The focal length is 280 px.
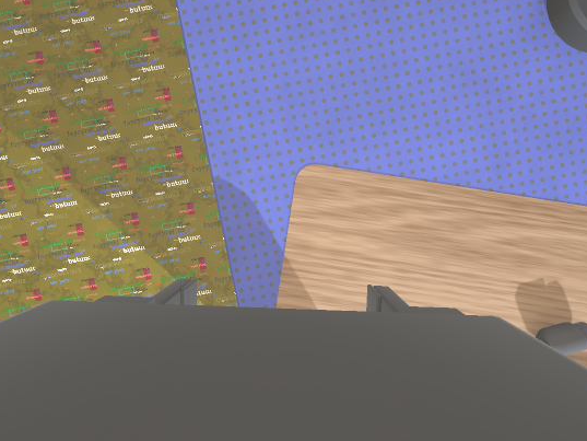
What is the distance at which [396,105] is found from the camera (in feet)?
0.81

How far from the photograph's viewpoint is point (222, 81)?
24.1cm

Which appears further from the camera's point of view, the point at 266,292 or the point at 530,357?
the point at 266,292

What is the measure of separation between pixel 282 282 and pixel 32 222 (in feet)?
3.88

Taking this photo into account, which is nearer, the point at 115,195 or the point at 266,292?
the point at 266,292

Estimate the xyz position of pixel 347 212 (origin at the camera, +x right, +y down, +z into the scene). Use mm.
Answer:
(48, -7, 252)

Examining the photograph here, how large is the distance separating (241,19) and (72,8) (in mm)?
1146

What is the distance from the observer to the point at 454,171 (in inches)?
9.96

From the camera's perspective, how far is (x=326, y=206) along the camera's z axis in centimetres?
25.1

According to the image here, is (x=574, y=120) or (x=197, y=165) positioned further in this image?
(x=197, y=165)

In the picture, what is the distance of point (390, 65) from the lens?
24.5 centimetres

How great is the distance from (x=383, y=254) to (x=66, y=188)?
115.8 centimetres

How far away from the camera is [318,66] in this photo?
0.24m

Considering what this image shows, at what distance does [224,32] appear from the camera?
0.782 ft

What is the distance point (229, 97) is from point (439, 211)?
8.43 inches

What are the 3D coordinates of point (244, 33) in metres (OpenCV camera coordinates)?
(-0.043, -0.163, 0.239)

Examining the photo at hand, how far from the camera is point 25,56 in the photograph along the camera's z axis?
3.089 feet
